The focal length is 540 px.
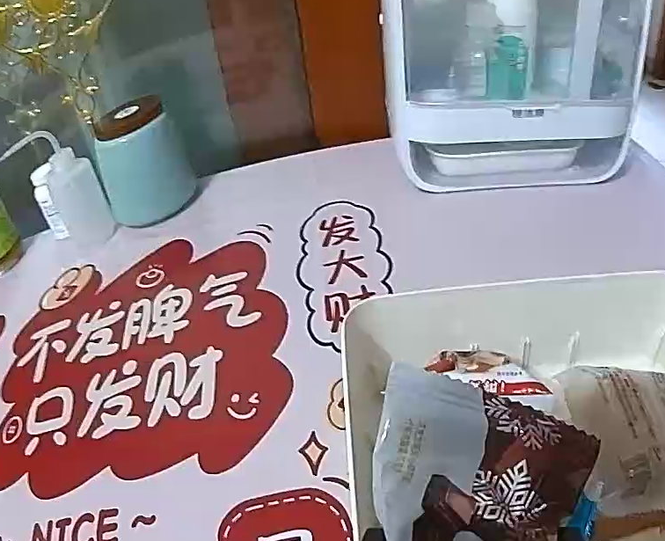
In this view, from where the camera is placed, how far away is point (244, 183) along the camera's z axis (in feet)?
2.218

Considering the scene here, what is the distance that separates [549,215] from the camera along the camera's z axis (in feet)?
1.723

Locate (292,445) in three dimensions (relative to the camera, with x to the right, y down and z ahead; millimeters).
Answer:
(-31, 123, 373)

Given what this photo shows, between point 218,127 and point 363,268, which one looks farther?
point 218,127

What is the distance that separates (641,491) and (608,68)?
41.3cm

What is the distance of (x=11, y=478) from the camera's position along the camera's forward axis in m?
0.404

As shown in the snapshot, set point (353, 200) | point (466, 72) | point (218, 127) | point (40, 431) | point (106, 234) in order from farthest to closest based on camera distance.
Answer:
point (218, 127) > point (106, 234) > point (353, 200) > point (466, 72) > point (40, 431)

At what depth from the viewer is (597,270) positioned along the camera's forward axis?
0.453 meters

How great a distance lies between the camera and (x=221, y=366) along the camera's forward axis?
1.459ft

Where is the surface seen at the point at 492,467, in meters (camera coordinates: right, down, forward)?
(0.033, 0.040, 0.103)

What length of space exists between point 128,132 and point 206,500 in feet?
1.367

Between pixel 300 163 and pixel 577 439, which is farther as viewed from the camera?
pixel 300 163

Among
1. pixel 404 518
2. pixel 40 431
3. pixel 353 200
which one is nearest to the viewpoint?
pixel 404 518

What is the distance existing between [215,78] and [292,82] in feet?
0.345

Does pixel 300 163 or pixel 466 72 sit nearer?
pixel 466 72

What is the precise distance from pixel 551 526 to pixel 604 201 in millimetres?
522

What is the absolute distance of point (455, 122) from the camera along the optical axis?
504 mm

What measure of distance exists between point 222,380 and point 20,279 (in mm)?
405

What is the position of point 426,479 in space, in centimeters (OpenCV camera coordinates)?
(1.9, 4.3, 10.4)

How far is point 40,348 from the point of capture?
52.3cm

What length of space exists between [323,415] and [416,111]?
0.297 meters

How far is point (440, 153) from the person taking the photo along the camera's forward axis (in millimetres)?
543

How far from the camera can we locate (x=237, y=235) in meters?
0.588
